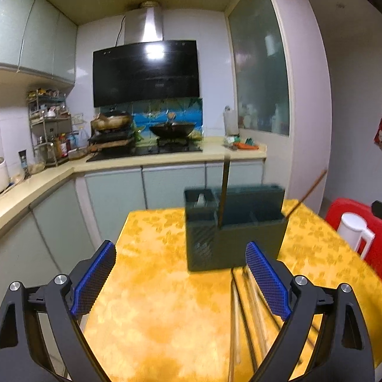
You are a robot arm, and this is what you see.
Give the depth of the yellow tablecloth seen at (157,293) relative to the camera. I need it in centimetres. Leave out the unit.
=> 30.4
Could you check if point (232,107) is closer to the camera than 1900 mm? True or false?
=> True
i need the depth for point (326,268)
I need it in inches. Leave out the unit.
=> 12.4
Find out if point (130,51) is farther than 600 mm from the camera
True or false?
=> True
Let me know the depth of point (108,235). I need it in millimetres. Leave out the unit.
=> 1135
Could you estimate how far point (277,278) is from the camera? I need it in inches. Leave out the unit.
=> 2.8
